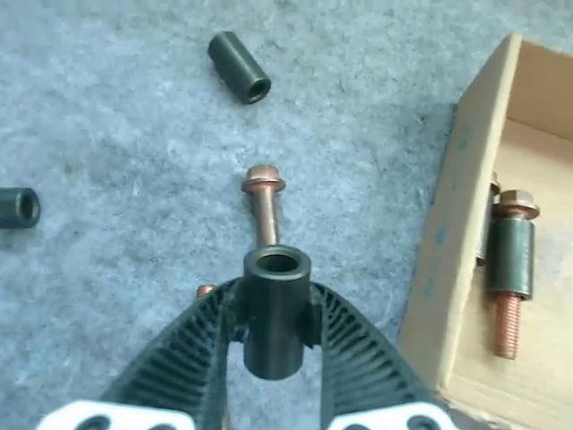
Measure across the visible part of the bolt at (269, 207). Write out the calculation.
True size ≈ 3.5 cm
Edges: (257, 165), (279, 239)
Size in the image = √((279 − 257)² + (239 − 165)²) = 77 px
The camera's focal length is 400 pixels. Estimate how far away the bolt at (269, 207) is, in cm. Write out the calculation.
Distance = focal length × true size / size in the image = 400 × 3.5 / 77 = 18.2 cm
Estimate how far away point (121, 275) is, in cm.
17.8
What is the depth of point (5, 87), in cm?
20.2
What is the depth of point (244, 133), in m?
0.206
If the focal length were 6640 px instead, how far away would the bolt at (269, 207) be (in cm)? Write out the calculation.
Distance = focal length × true size / size in the image = 6640 × 3.5 / 77 = 301.8 cm
